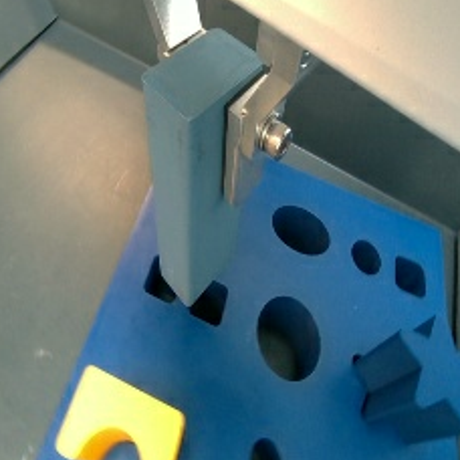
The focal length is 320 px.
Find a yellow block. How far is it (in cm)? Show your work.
Location: (103, 412)
Edge pixels: (69, 407), (177, 451)
Size in the image = sqrt((177 - 69)^2 + (451 - 407)^2) = 117 px
True size: about 5.0 cm
Distance = focal length * true size / size in the image = 320 * 5.0 / 117 = 13.7 cm
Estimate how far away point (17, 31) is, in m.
0.376
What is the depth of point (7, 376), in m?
0.232
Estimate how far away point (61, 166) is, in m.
0.315
